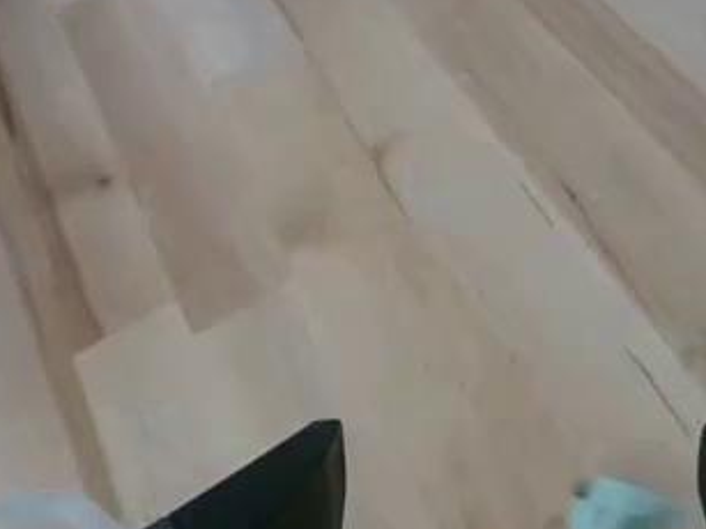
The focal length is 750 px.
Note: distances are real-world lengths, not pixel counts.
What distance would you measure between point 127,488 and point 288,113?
16.6cm

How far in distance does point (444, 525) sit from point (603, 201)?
0.435ft

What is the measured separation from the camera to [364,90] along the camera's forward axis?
1.076ft

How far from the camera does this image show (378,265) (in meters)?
0.284

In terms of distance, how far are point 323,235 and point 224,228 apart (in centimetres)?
4.2

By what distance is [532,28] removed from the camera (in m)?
0.323

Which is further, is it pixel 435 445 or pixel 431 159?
pixel 431 159

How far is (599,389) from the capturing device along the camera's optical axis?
23.9 centimetres

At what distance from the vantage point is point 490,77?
1.034ft

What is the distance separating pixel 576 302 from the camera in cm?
25.7

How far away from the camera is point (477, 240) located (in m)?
0.278

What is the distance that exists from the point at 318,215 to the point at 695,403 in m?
0.158

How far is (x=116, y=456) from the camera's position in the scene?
0.886ft

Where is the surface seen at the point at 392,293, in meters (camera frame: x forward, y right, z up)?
(0.276, 0.015, -0.011)

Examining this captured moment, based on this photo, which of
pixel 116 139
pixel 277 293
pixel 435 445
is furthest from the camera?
pixel 116 139

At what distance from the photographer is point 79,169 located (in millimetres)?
349

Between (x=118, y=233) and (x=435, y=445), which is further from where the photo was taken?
(x=118, y=233)

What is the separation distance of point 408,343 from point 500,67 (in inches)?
5.12

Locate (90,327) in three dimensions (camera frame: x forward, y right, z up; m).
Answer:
(0.301, -0.099, -0.025)

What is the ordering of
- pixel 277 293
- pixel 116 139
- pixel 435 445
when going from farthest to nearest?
pixel 116 139 → pixel 277 293 → pixel 435 445

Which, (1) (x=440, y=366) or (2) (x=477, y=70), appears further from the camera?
(2) (x=477, y=70)

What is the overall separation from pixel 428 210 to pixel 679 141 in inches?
3.94

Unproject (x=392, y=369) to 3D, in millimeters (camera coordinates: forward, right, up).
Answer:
(262, 14, -37)
